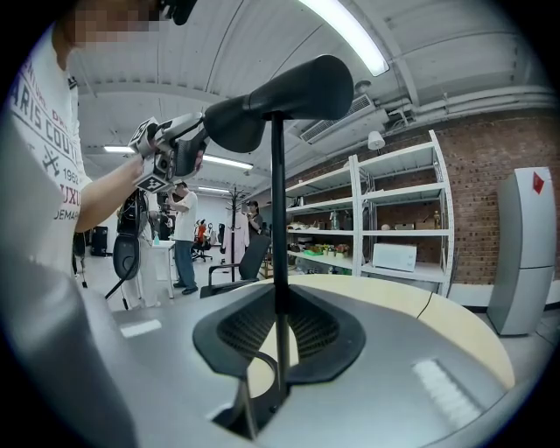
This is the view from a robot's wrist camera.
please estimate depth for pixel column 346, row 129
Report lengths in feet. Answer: ~5.4 feet.
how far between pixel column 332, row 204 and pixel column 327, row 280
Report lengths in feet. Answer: ~4.3 feet.
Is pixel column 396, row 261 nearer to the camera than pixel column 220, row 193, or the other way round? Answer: Pixel column 396, row 261.
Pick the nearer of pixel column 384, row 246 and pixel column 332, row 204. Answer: Pixel column 384, row 246.
